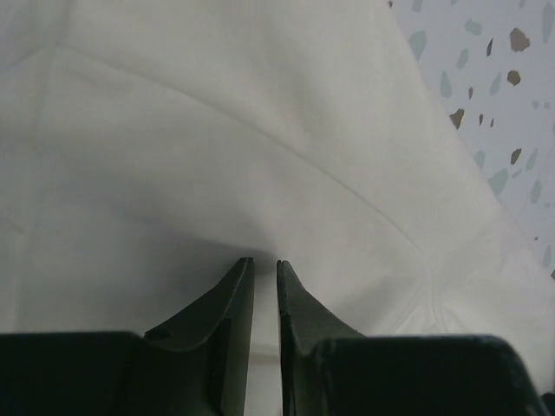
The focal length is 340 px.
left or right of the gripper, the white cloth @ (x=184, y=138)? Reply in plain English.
Left, I think.

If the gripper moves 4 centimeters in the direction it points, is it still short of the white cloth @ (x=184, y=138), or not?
no

